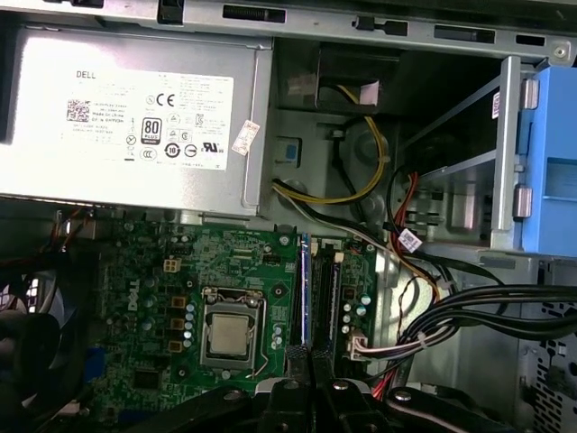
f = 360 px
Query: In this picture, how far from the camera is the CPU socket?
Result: 294 mm.
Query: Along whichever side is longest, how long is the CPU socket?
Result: 67 mm.
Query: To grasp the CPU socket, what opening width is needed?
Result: 44 mm.
